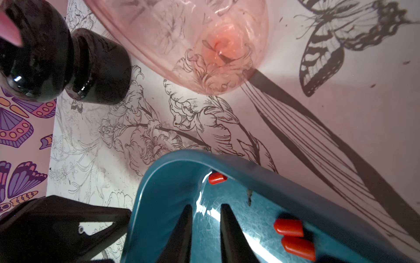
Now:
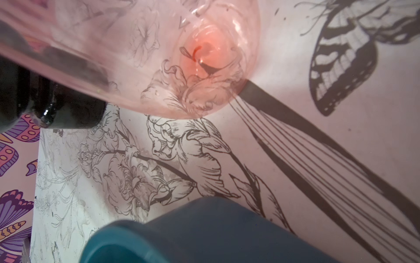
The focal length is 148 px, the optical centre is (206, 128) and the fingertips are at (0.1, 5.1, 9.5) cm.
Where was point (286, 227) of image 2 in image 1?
[275, 172]
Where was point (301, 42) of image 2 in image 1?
[297, 43]
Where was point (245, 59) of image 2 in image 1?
[255, 53]
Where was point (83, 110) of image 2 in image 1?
[106, 88]
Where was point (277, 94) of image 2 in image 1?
[276, 80]
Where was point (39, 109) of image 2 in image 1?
[78, 85]
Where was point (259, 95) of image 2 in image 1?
[263, 81]
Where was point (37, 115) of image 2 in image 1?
[74, 90]
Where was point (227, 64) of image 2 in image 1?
[241, 56]
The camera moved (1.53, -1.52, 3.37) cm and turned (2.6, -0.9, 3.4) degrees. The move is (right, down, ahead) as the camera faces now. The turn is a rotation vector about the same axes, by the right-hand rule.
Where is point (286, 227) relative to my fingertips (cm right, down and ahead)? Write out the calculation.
Match in image 1: (275, 172)
Lens distortion: small
With the camera's turn undone = (275, 172) rotated by (-2.6, 0.9, -3.4) degrees = (282, 175)
Parallax in y = 175 - 227 = -52 px
Pixels from centre = 175 - 128 = 47 px
Depth = (focal length · move down - pixels from centre · move ahead) / parallax = (148 · (-1.52) - 47 · 3.37) / (-52) = (-224.96 - 158.39) / (-52) = -383.35 / (-52) = 7.4 cm
Right of the camera ≈ 4.0 cm
Down from the camera ≈ 4.6 cm
From the fingertips = (right, down, depth) - fingertips = (4.0, 4.6, 7.4) - (0.1, 5.1, 9.5) = (3.9, -0.5, -2.1) cm
Would the fingertips close on that exact spot? maybe
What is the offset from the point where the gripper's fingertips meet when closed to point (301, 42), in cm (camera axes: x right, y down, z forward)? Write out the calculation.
Match in image 1: (297, 43)
Lens distortion: small
With the camera's turn undone = (297, 43) rotated by (-2.6, 0.9, -3.4) degrees = (293, 46)
Parallax in x = 293 - 301 = -8 px, too small to triangulate
Depth ≈ 7.8 cm
Right of the camera ≈ 5.1 cm
Down from the camera ≈ -4.3 cm
From the fingertips = (right, down, depth) - fingertips = (5.1, -4.3, 7.8) - (0.1, 5.1, 9.5) = (5.0, -9.4, -1.7) cm
Would the fingertips close on that exact spot? no
